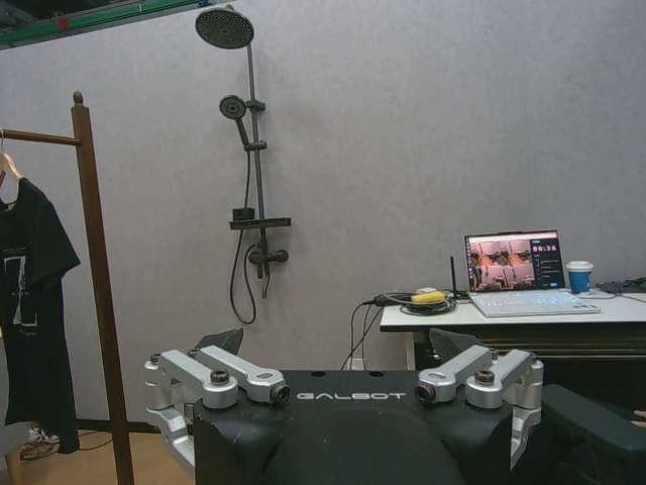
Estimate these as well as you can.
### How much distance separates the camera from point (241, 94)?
Roughly 187.6 centimeters.

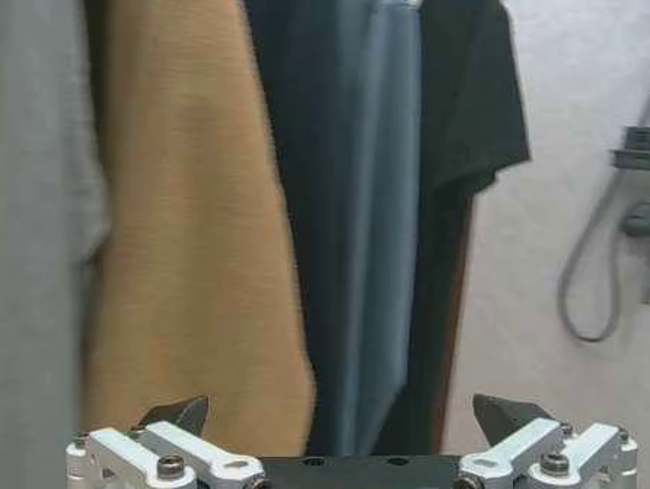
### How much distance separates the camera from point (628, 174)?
Roughly 149.7 centimeters.

